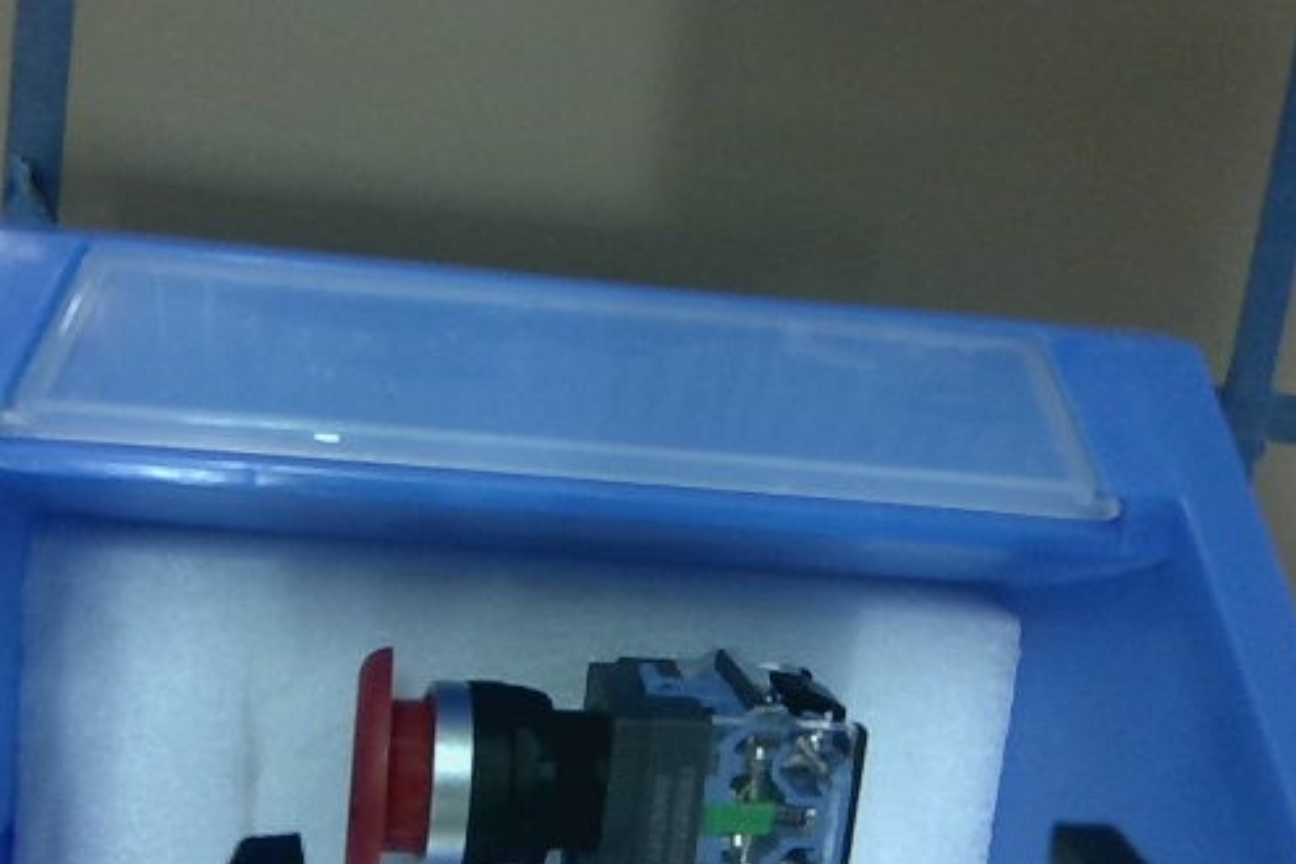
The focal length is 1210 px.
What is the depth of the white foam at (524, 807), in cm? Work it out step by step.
True size ≈ 17.3 cm
Edges: (21, 770), (987, 842)
Apparent size = sqrt((987 - 21)^2 + (842 - 770)^2) = 969 px
Depth = focal length * true size / apparent size = 1210 * 17.3 / 969 = 21.6 cm
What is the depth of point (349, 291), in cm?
17.8
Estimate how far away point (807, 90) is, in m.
0.228
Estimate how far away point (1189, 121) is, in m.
0.235
